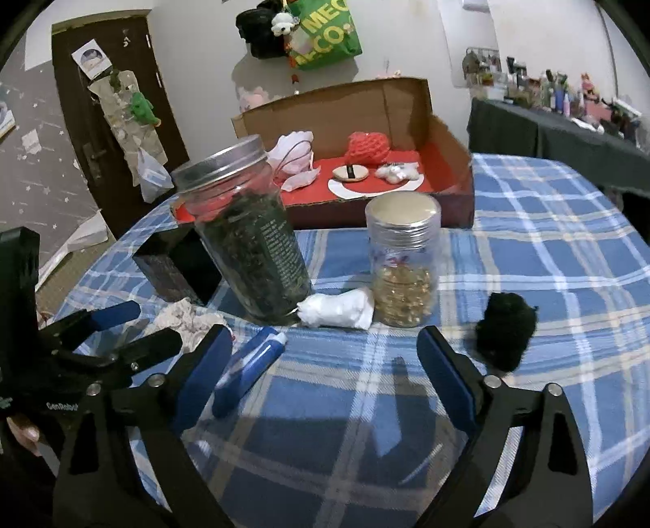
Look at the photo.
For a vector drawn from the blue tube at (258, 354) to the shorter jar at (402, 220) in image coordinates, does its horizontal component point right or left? right
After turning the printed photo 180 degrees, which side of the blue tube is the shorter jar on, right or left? left
